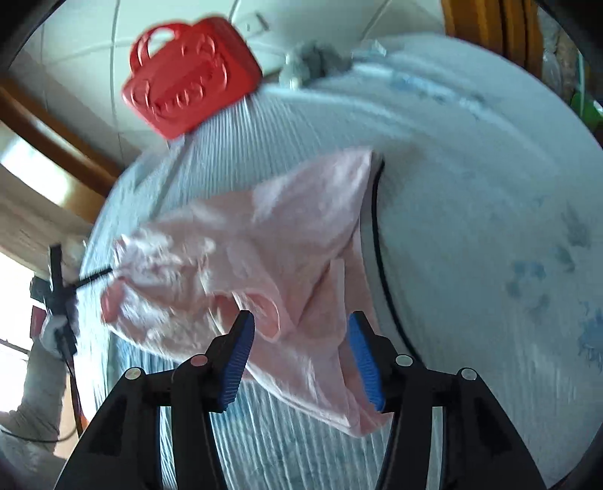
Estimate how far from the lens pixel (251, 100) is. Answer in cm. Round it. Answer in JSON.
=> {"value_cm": 43}
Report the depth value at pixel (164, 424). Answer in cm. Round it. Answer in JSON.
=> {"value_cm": 23}
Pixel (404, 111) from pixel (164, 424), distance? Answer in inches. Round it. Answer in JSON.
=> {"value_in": 22}
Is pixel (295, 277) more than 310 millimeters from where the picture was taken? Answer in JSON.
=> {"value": false}
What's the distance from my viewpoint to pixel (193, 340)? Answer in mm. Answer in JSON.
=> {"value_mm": 252}
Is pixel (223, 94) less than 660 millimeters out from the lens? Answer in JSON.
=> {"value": true}
